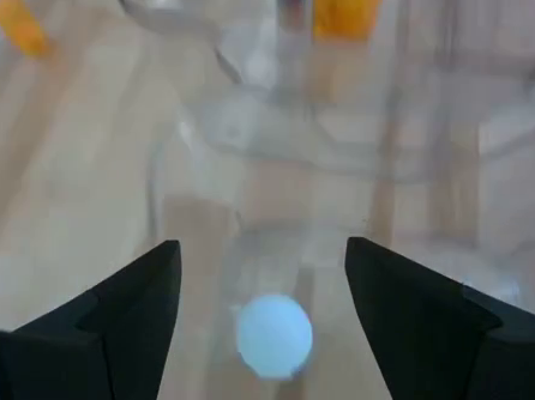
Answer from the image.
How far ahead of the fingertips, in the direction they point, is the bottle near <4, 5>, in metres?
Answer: about 0.174 metres
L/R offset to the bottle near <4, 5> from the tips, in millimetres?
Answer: left 152 millimetres
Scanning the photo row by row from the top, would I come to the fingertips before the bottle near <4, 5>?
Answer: no
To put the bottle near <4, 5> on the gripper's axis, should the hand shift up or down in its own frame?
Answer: up
